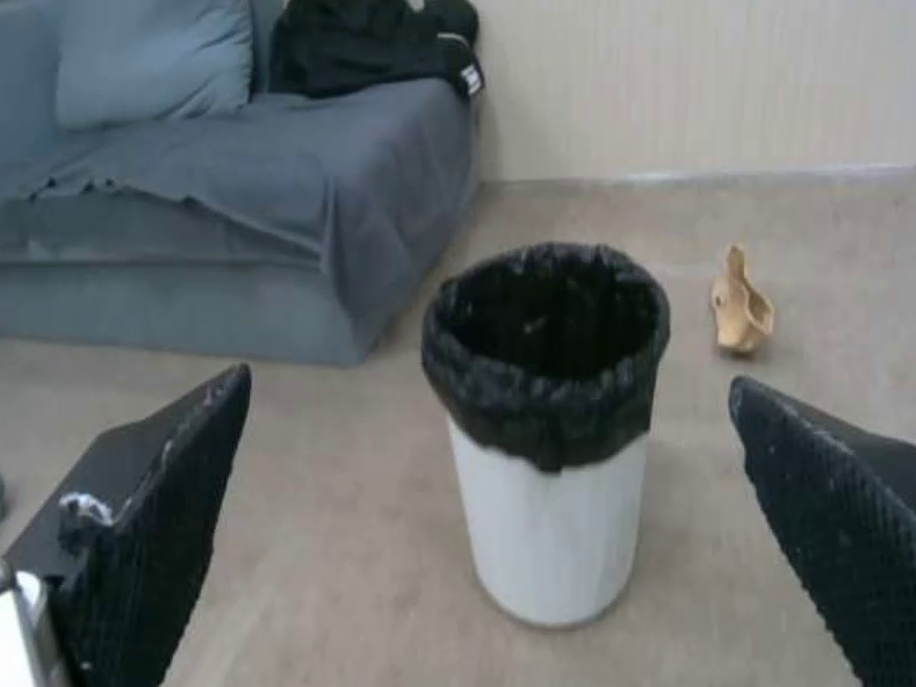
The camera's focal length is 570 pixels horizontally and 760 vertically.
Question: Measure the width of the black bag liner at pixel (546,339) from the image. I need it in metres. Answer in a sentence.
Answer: The estimated width of the black bag liner at pixel (546,339) is 0.220 m.

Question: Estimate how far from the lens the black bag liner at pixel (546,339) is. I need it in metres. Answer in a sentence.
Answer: The black bag liner at pixel (546,339) is at a depth of 0.694 m.

